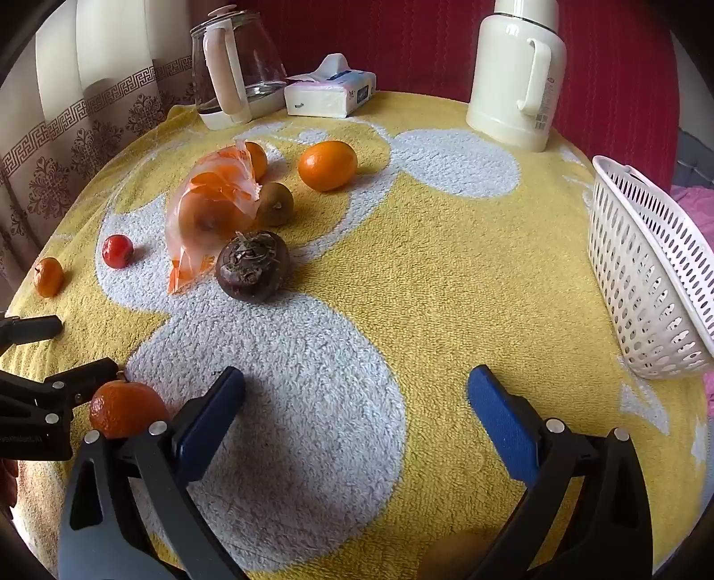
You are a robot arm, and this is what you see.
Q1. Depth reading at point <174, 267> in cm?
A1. 14.2

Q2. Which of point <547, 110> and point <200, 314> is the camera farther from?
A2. point <547, 110>

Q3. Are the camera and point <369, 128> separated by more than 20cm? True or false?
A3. true

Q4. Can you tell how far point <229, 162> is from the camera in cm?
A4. 13.3

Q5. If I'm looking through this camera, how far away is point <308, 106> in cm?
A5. 30.2

